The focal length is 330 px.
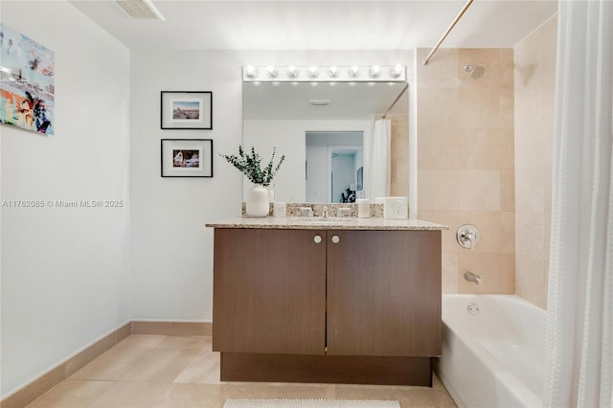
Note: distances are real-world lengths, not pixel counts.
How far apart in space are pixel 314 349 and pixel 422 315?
610 mm

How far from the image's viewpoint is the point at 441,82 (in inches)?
93.0

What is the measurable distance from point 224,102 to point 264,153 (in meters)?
0.50

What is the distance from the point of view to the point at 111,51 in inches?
90.7

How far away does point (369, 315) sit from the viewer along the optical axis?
5.78ft

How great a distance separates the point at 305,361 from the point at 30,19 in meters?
2.34

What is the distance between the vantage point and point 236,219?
214cm

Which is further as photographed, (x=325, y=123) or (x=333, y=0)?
(x=325, y=123)

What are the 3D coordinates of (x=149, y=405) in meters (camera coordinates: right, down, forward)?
(-0.79, 1.02, 1.65)

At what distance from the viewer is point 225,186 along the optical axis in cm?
250

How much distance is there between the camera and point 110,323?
2301mm

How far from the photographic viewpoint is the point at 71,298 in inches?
76.1

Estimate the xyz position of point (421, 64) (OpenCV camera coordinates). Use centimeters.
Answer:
(84, -101, 238)

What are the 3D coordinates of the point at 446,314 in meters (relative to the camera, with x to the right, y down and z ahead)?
(0.95, 0.75, 2.21)

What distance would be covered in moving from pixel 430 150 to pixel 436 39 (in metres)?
0.77

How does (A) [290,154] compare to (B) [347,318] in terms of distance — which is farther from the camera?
(A) [290,154]

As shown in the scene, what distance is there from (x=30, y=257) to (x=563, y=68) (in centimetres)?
238

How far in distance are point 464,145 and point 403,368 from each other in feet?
5.11

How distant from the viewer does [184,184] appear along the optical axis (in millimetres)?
2508

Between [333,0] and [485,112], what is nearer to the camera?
[333,0]

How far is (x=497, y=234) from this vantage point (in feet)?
7.73
